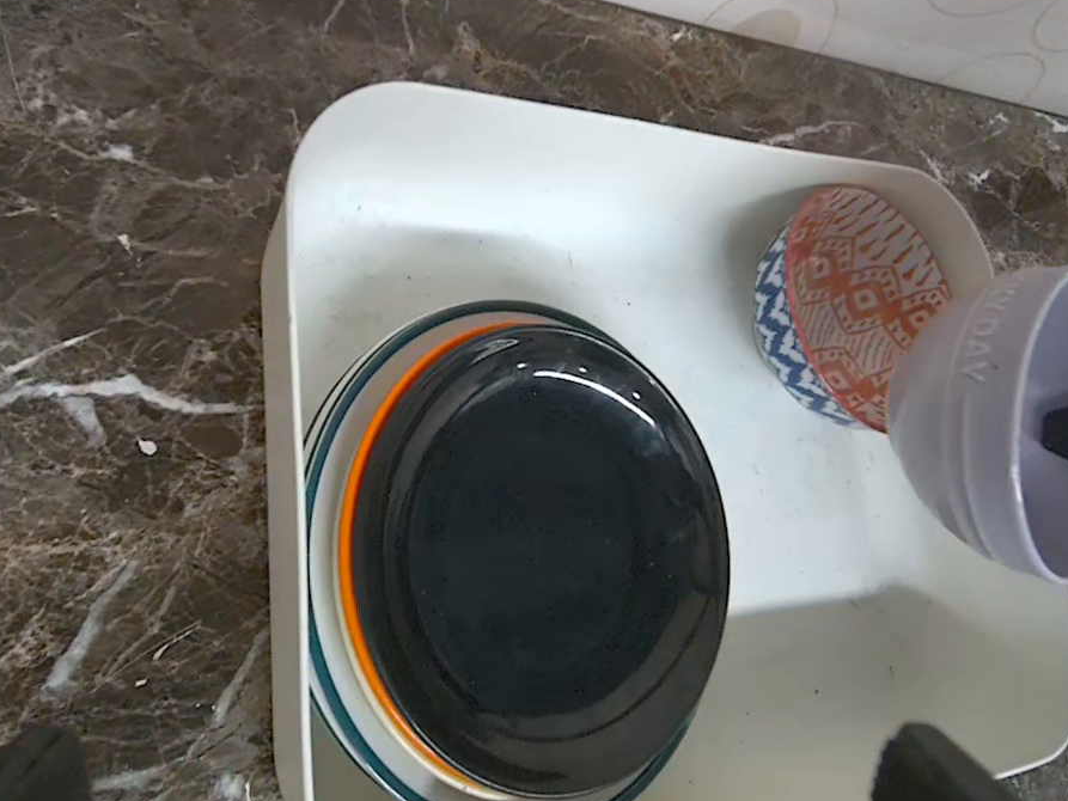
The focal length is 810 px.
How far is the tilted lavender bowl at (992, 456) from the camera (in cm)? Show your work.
Actual size ≈ 10.6 cm
Edges: (997, 560), (1029, 268)
Size in the image = √((1029 - 997)² + (560 - 268)²) = 294 px
Depth = focal length × actual size / size in the image = 810 × 10.6 / 294 = 29.2 cm
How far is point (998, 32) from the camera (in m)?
0.552
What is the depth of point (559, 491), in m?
0.302
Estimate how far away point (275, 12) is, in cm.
35.2
